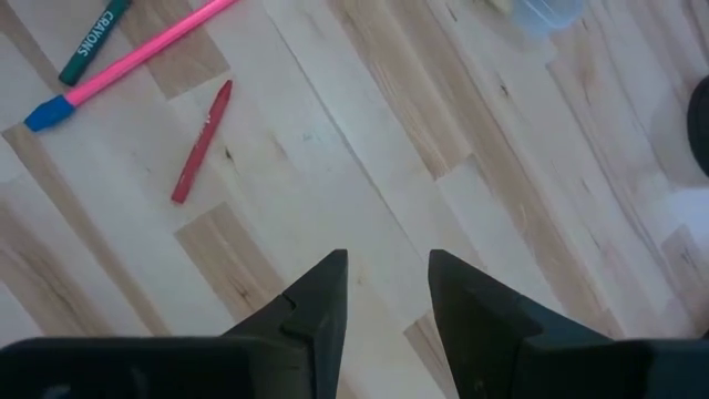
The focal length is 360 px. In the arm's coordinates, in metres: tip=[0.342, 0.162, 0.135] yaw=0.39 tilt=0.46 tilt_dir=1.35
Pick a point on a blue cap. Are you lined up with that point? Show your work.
Blue cap: pixel (49, 113)
Going straight down, the gripper lands at: (311, 231)
Offset right in the picture ~ -0.154 m
Offset up in the picture ~ 0.072 m
Picture right, in the arm's axes = (cos(yaw), sin(yaw)) = (cos(0.39), sin(0.39)) = (0.925, 0.380)
Picture up, in the arm's axes = (-sin(yaw), cos(yaw)) = (-0.380, 0.925)
Move = offset right * picture right + offset up * picture up = -0.154 * (0.925, 0.380) + 0.072 * (-0.380, 0.925) = (-0.170, 0.008) m
Target = tip + move = (0.342, 0.162) + (-0.170, 0.008) = (0.172, 0.170) m
Distance to move = sqrt((-0.170)**2 + 0.008**2) = 0.170 m
Lined up (within 0.02 m)? 0.170 >= 0.02, so no
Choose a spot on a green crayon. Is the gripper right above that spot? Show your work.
Green crayon: pixel (95, 40)
Going straight down, the gripper lands at: (311, 231)
Offset right in the picture ~ -0.133 m
Offset up in the picture ~ 0.118 m
Picture right, in the arm's axes = (cos(yaw), sin(yaw)) = (cos(0.39), sin(0.39)) = (0.925, 0.380)
Picture up, in the arm's axes = (-sin(yaw), cos(yaw)) = (-0.380, 0.925)
Move = offset right * picture right + offset up * picture up = -0.133 * (0.925, 0.380) + 0.118 * (-0.380, 0.925) = (-0.168, 0.059) m
Target = tip + move = (0.342, 0.162) + (-0.168, 0.059) = (0.174, 0.221) m
Distance to move = sqrt((-0.168)**2 + 0.059**2) = 0.178 m
Lined up (within 0.02 m)? 0.178 >= 0.02, so no
